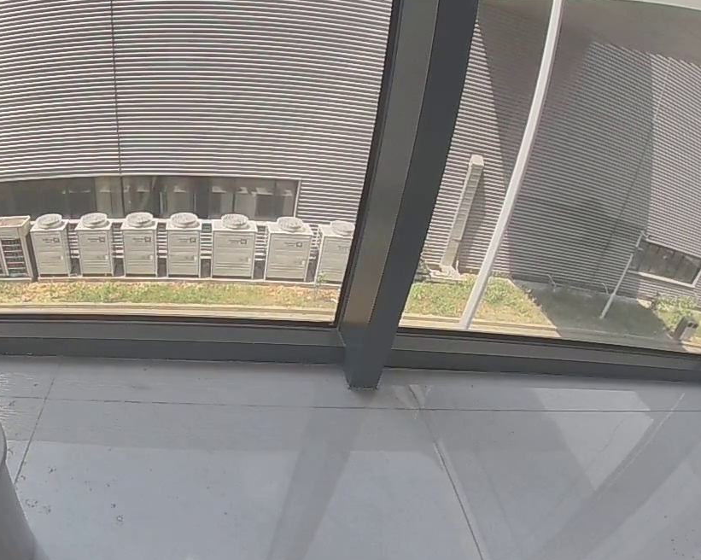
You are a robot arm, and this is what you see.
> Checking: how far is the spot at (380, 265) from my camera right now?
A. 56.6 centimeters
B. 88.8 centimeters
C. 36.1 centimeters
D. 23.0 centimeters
B
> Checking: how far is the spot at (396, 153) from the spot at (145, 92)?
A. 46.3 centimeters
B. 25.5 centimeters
A
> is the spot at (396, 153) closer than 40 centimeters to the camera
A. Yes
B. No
B
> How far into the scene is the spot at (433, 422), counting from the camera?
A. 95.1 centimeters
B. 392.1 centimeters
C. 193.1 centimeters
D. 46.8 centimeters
A
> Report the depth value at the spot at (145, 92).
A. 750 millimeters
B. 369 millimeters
A
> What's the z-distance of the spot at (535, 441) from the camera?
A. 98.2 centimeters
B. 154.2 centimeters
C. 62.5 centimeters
A
